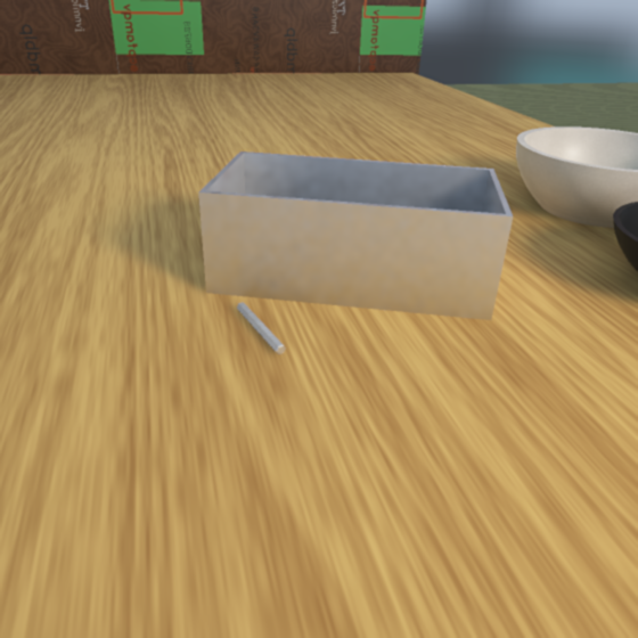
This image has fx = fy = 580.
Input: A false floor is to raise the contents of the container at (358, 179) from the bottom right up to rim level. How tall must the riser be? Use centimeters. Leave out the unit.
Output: 4.7
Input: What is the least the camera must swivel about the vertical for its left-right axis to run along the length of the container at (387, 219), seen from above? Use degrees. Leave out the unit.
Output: 8
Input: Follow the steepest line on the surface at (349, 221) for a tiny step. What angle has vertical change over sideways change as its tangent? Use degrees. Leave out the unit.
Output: 90
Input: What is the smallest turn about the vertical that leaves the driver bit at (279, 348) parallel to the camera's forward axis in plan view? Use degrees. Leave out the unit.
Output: 31
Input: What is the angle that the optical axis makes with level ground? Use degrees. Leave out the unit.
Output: 30
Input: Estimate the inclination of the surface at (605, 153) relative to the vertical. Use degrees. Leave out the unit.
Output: 21
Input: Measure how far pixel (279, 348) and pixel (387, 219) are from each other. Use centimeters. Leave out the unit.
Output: 7.2
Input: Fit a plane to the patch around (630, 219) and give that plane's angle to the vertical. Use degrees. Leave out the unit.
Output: 25
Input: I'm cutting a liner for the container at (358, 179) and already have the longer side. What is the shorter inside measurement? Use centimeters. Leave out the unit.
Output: 6.6
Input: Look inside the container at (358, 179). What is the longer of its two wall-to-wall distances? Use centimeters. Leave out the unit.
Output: 12.9
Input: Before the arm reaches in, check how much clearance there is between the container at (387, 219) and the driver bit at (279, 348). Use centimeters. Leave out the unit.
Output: 1.2
